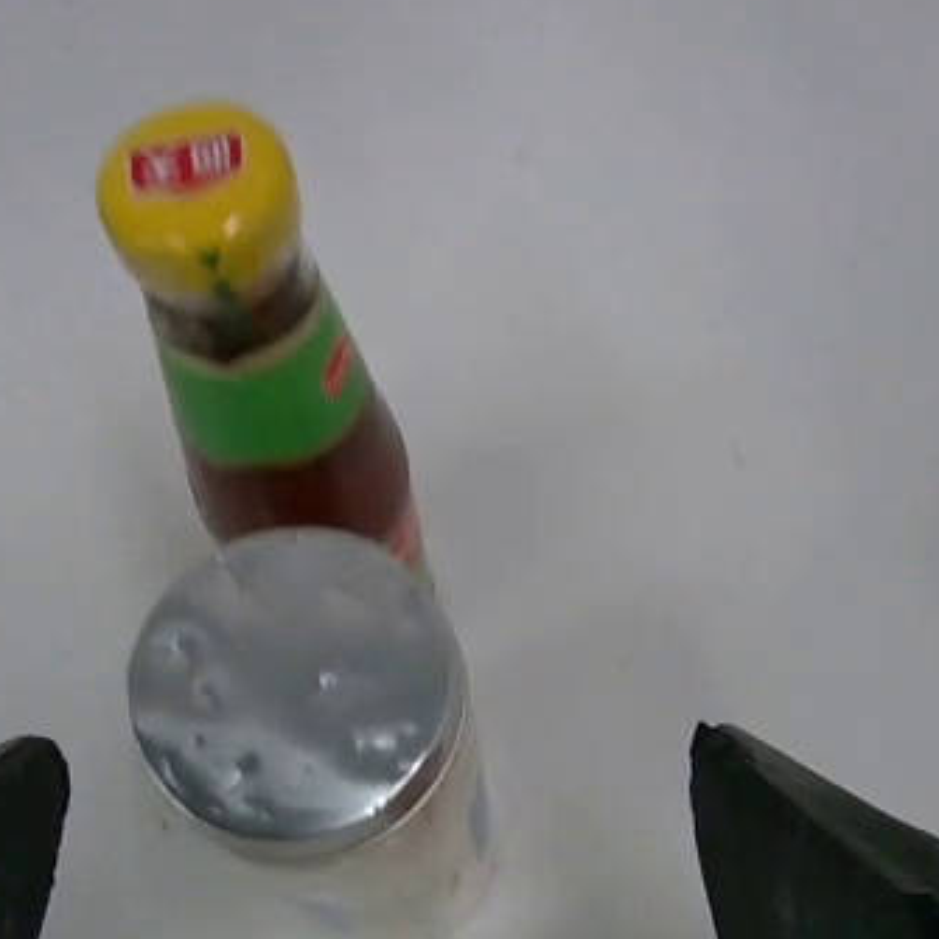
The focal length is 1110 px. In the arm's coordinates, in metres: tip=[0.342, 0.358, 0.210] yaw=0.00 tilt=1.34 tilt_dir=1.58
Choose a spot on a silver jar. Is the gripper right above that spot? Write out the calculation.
Silver jar: pixel (304, 696)
Where the gripper would land: (396, 830)
Offset right in the image: about -0.015 m
Offset up in the image: about 0.022 m
Image right, in the arm's axes = (cos(yaw), sin(yaw)) = (cos(0.00), sin(0.00)) = (1.000, 0.000)
Image up, in the arm's axes = (-sin(yaw), cos(yaw)) = (0.000, 1.000)
Move = offset right * image right + offset up * image up = -0.015 * (1.000, 0.000) + 0.022 * (0.000, 1.000) = (-0.015, 0.022) m
New position = tip + move = (0.342, 0.358) + (-0.015, 0.022) = (0.327, 0.380) m
Length of the move = sqrt((-0.015)^2 + 0.022^2) = 0.027 m
Lined up (within 0.02 m)? 0.027 >= 0.02, so no
